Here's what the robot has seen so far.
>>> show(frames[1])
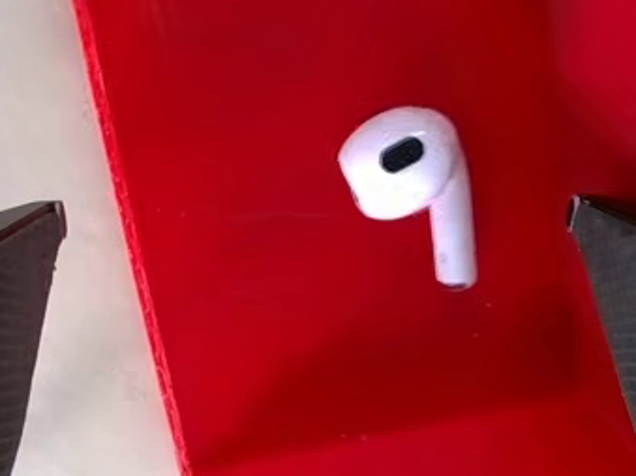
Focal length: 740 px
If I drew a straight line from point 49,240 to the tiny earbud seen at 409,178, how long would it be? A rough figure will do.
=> 58 millimetres
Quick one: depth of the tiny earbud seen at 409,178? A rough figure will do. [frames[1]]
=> 123 millimetres
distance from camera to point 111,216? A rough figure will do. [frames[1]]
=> 133 millimetres
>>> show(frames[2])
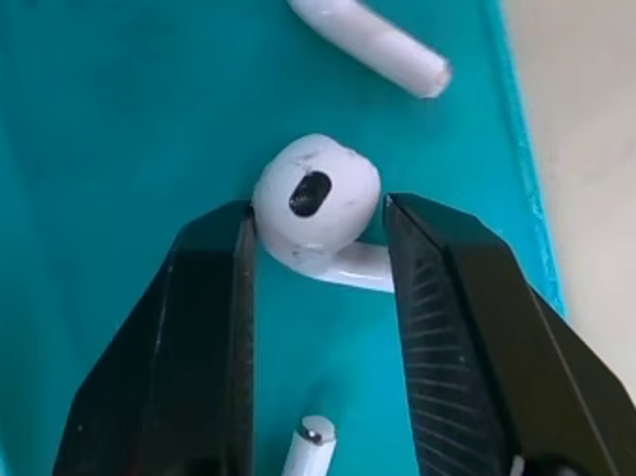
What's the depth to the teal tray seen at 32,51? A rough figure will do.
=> 98 millimetres
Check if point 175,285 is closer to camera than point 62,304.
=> Yes
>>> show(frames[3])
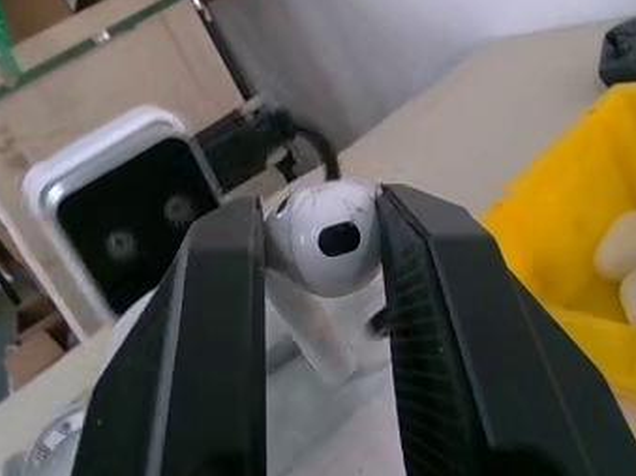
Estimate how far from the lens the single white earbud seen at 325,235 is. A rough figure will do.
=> 100 millimetres
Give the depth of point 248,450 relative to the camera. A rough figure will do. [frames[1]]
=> 150 millimetres
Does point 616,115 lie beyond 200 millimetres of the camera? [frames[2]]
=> No
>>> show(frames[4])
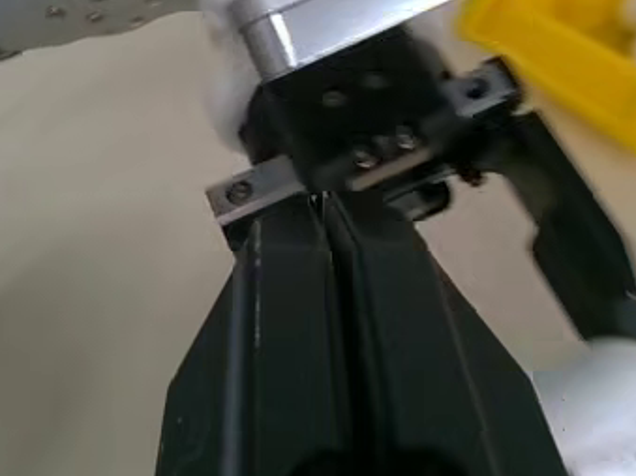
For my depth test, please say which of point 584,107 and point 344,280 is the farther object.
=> Point 584,107
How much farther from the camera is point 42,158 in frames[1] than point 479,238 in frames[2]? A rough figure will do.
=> 48 millimetres
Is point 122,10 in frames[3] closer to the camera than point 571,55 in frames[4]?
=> No
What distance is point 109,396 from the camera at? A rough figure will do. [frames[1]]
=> 140 millimetres
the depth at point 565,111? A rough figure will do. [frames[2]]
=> 117 millimetres
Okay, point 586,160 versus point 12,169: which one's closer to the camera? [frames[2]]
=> Point 12,169
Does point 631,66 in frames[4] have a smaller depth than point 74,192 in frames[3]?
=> No
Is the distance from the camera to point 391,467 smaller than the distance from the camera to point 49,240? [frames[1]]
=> No
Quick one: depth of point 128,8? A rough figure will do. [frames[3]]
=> 1141 millimetres
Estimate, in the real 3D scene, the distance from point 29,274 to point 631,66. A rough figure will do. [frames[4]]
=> 262 millimetres
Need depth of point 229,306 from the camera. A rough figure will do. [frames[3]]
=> 71 millimetres
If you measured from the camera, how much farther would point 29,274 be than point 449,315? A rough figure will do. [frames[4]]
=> 241 millimetres
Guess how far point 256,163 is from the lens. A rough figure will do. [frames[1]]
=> 134 millimetres
